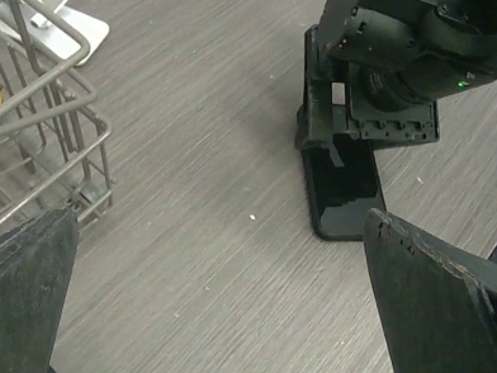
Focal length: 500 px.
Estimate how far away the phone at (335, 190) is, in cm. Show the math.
Physical span: about 7.4 cm
Opposite edges: (307, 195), (379, 183)
Span in the image = sqrt((379 - 307)^2 + (195 - 183)^2) = 73 px
Depth = focal length * physical span / span in the image = 500 * 7.4 / 73 = 50.7 cm
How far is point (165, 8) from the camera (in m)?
0.583
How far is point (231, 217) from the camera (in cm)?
46.5
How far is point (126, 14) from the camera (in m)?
0.570
